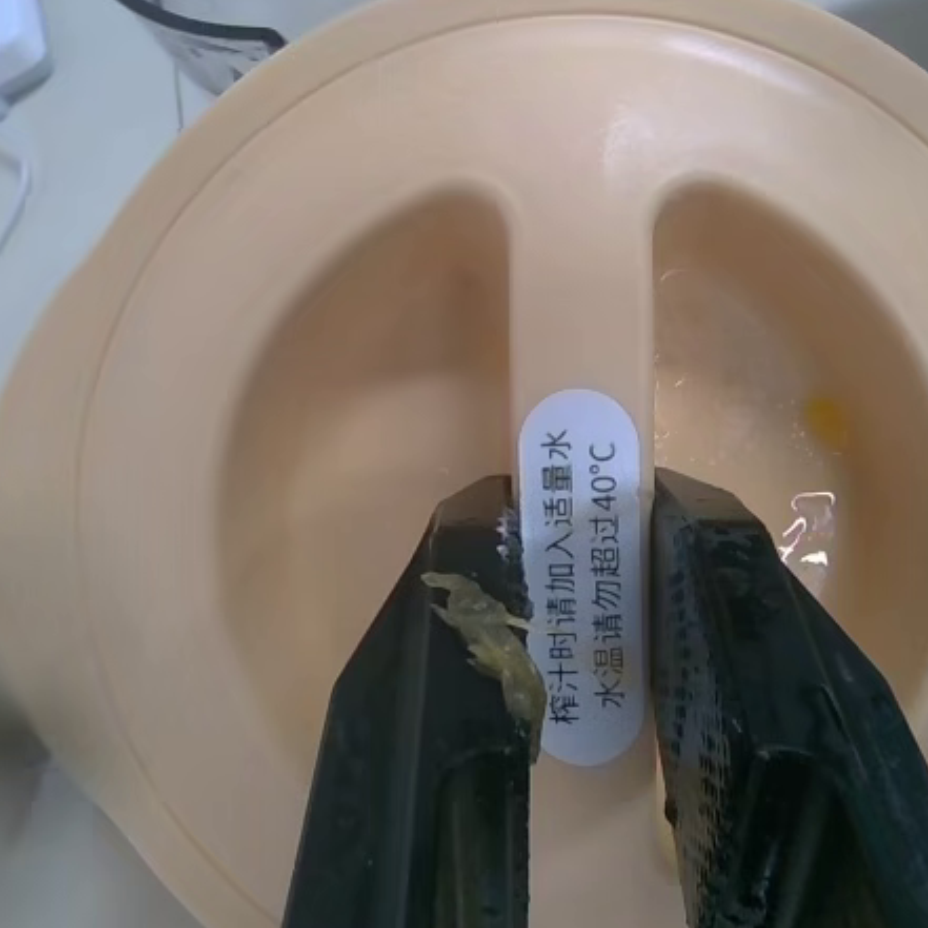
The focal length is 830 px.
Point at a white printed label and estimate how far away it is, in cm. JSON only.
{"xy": [577, 440], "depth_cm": 9.2}
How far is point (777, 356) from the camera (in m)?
0.11
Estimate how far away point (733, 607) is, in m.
0.07
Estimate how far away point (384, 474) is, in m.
0.11
